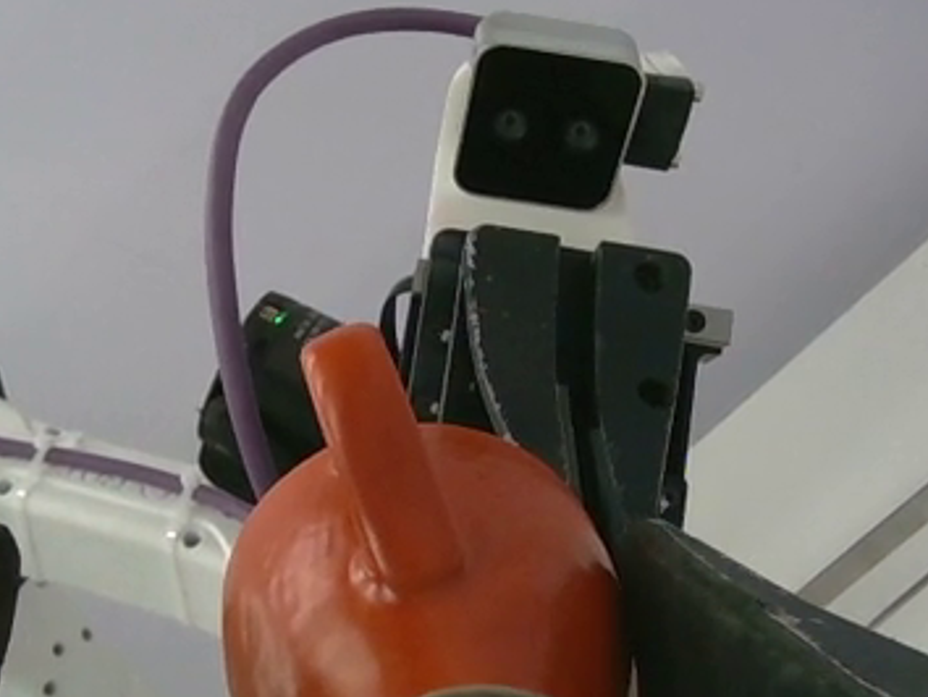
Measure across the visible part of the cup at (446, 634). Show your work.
True size ~ 5.2 cm
Edge pixels: (224, 634), (619, 634)
Size in the image = 619 - 224 = 395 px
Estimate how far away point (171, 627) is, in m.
0.92
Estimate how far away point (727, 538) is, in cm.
67.8
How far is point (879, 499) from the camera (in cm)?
59.3
